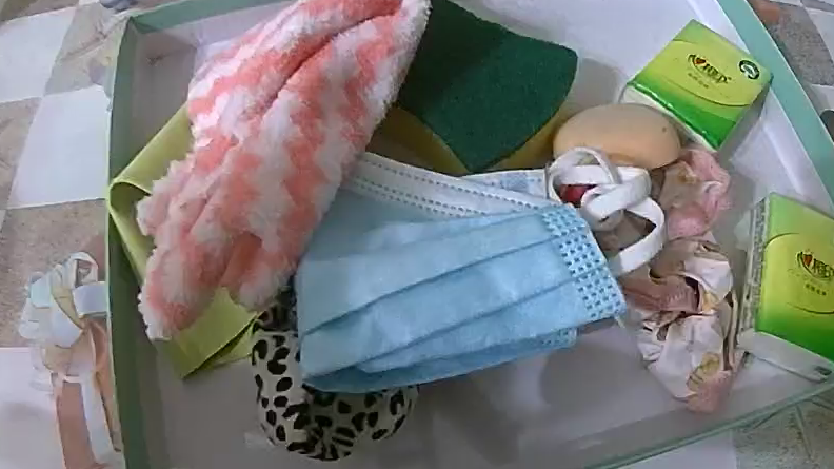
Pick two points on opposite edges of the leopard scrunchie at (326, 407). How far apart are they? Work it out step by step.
Actual span ≈ 4.8 cm
Edge pixels: (250, 338), (373, 441)
Span in pixels = sqrt((373 - 250)^2 + (441 - 338)^2) = 160 px
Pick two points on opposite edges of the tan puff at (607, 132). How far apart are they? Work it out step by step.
Actual span ≈ 4.6 cm
Edge pixels: (561, 126), (683, 142)
Span in pixels = sqrt((683 - 561)^2 + (142 - 126)^2) = 123 px
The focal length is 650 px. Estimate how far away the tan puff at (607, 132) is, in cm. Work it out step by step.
Distance = focal length * actual span / span in pixels = 650 * 4.6 / 123 = 24.3 cm
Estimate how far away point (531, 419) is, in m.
0.218
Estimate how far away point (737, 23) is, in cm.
28.6
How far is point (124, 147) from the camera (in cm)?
22.6
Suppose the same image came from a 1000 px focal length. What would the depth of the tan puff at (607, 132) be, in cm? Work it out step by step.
Distance = focal length * actual span / span in pixels = 1000 * 4.6 / 123 = 37.4 cm
